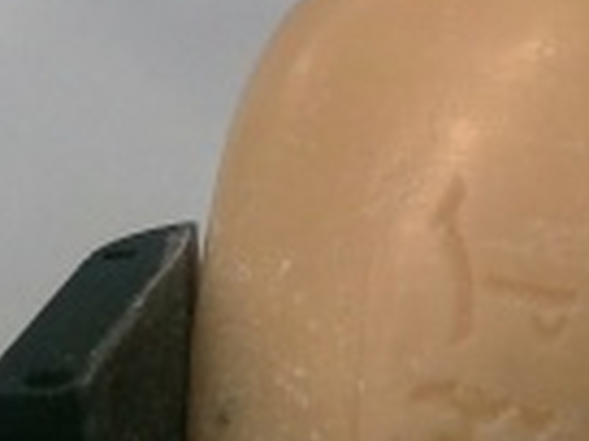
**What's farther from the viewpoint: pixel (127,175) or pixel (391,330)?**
The farther one is pixel (127,175).

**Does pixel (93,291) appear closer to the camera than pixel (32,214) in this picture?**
yes

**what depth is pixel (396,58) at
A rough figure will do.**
It's 92 millimeters away.

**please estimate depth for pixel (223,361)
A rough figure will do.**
Approximately 92 millimeters.

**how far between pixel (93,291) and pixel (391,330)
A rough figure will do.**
Best guess: 28 millimeters.

